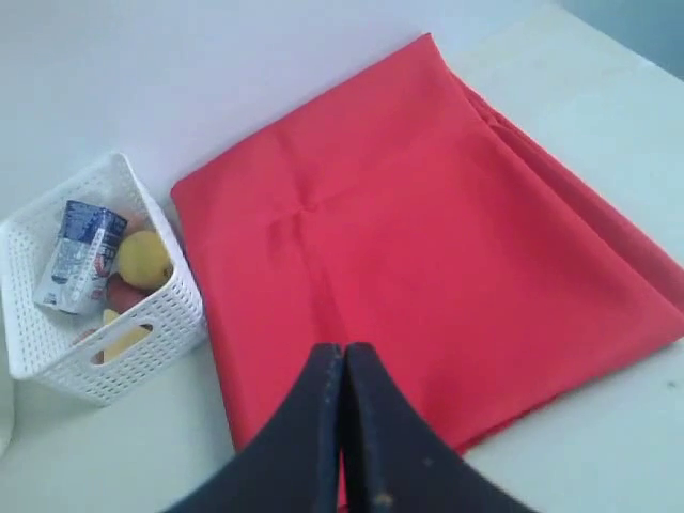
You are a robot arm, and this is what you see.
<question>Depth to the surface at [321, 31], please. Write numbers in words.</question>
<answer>Fifty centimetres</answer>
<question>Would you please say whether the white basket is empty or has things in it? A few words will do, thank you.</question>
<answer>It has things in it</answer>
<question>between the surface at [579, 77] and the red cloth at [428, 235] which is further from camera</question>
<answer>The surface at [579, 77]</answer>
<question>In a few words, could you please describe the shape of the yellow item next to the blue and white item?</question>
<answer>Roundish</answer>
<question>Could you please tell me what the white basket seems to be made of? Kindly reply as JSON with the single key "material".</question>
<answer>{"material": "plastic"}</answer>
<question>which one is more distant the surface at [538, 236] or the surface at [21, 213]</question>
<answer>The surface at [21, 213]</answer>
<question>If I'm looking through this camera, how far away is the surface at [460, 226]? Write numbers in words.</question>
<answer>Forty-five centimetres</answer>
